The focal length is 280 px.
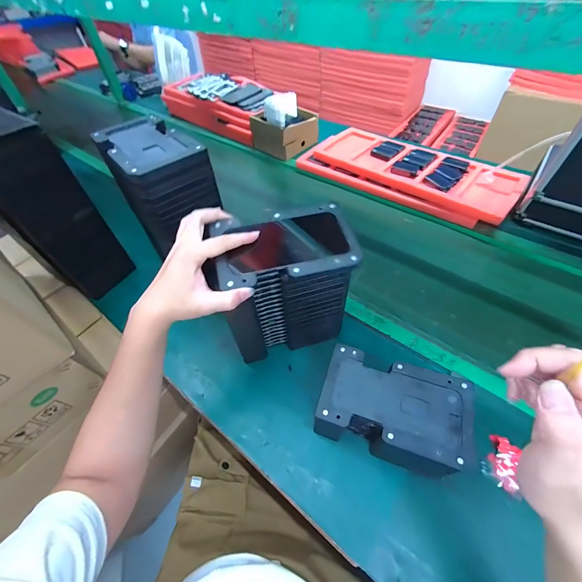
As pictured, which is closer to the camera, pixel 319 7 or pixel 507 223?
pixel 319 7

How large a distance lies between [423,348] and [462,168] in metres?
0.57

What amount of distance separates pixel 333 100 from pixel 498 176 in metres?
1.65

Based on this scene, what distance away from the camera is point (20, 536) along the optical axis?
24.8 cm

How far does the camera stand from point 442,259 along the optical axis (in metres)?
0.71

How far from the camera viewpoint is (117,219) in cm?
139.8

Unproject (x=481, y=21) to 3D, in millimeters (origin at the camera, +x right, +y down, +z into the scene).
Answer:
(158, -224, 232)

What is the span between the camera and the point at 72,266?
550 millimetres

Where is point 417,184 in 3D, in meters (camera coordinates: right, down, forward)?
(0.345, -0.291, 0.761)

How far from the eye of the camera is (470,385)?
37.3 cm

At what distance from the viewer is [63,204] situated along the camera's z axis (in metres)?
0.48

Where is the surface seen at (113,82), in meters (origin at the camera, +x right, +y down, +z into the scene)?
(-0.961, -1.129, 1.509)

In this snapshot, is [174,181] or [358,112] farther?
[358,112]

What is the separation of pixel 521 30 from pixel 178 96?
143.1 centimetres

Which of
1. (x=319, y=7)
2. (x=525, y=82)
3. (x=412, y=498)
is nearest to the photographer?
(x=319, y=7)

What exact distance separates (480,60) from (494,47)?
0.01 meters

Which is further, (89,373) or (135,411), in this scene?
(89,373)

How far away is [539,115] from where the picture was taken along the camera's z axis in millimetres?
1248

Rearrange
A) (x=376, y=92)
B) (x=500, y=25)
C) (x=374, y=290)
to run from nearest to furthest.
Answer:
(x=500, y=25) → (x=374, y=290) → (x=376, y=92)

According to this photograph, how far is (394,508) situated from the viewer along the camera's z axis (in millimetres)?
370

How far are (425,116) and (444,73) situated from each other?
267mm

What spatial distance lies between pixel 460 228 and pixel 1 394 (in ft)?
2.98

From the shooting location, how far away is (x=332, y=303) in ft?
1.44
